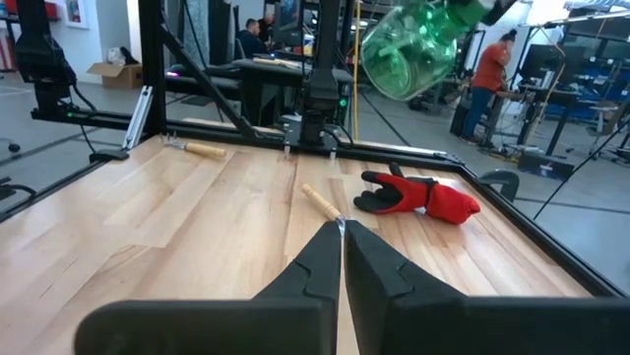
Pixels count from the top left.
**I want the one farther from the camera, the point at (441, 137) or the point at (422, 230).**
the point at (441, 137)

**Judging from the image, how far is the point at (441, 137) from the point at (434, 119)?**
approximately 1448mm

**What's the depth of the point at (434, 119) in this frame?**
approximately 6434mm

**Camera distance of the point at (276, 250)?**
approximately 392mm

**what is distance between the point at (334, 20) and the point at (367, 283)**
approximately 682mm

**Which of the point at (367, 283) or the point at (319, 183) is the shorter distance from the camera?**
the point at (367, 283)

**How far is the point at (334, 20) from where the picture was taken?**
approximately 655mm

